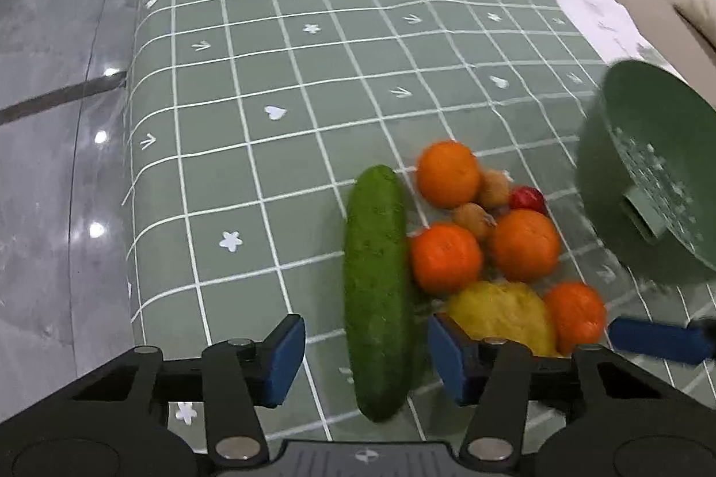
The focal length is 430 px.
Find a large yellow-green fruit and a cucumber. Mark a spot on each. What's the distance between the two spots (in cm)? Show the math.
Large yellow-green fruit: at (508, 310), depth ≈ 20.0 cm
Cucumber: at (377, 274), depth ≈ 22.3 cm
Gap in the image plane ≈ 6.6 cm
Depth gap = 22.3 − 20.0 = 2.3 cm
Total distance = √(gap in the image plane² + depth gap²) = √(6.6² + 2.3²) = 7.0 cm
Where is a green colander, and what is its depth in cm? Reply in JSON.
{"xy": [668, 186], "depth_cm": 33.7}
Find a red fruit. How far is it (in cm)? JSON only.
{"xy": [524, 197], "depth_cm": 27.4}
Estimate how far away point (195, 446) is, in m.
0.195
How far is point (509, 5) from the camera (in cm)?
42.3
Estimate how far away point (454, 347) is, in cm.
11.1
